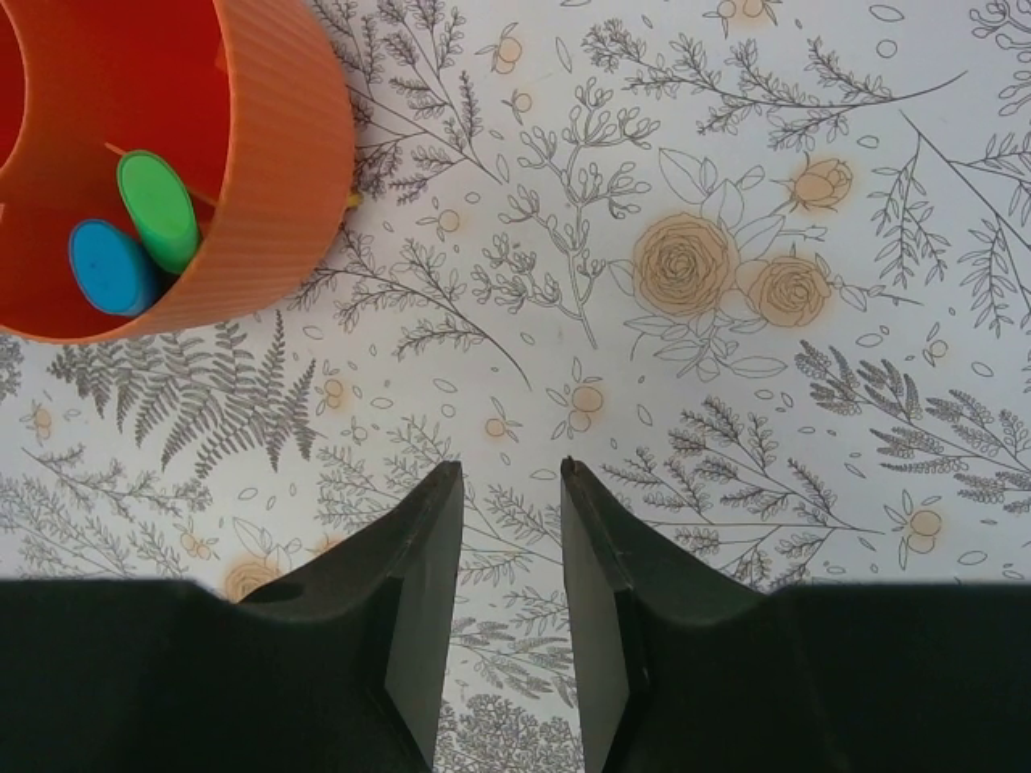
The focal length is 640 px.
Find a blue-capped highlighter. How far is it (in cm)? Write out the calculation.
Location: (116, 274)
Opposite edges: (86, 294), (137, 243)
Size in pixels = √((137 - 86)² + (294 - 243)²) = 72 px
Actual size ≈ 1.9 cm
Distance = focal length × actual size / size in pixels = 640 × 1.9 / 72 = 16.9 cm
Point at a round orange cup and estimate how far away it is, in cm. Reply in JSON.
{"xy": [234, 95], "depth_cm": 17.4}
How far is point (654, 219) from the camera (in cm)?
24.5
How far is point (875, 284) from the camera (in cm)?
23.1
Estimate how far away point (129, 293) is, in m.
0.174
